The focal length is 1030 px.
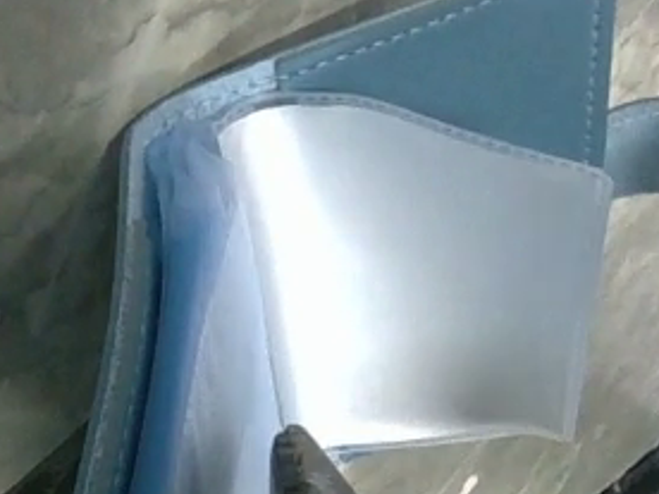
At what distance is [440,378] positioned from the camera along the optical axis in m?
0.200

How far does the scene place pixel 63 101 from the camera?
136 mm

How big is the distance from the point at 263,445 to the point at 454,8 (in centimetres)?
7.6

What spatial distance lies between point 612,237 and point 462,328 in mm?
122

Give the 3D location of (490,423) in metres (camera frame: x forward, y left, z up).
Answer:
(0.209, -0.032, -0.036)

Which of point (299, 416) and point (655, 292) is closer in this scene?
point (299, 416)

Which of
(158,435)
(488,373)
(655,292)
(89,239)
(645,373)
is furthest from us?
(645,373)

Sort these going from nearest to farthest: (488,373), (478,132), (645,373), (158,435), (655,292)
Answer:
(158,435), (478,132), (488,373), (655,292), (645,373)

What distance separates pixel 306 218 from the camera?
0.173m

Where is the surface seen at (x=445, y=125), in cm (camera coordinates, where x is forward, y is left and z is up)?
(17.8, -1.9, 2.0)

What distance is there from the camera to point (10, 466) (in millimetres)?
159

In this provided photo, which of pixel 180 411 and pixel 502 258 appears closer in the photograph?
pixel 180 411

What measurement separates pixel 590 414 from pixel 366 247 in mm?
215

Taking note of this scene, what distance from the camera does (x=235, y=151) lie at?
0.515 ft

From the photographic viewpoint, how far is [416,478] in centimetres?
28.3

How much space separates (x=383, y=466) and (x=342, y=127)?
12.2cm

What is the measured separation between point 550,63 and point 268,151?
53mm

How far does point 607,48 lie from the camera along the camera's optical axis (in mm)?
186

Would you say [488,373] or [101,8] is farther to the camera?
[488,373]

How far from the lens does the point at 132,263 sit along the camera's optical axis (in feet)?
0.445

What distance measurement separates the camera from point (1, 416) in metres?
0.153

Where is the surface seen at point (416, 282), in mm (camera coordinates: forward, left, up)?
(188, -15, -7)

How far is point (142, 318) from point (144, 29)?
0.130 ft
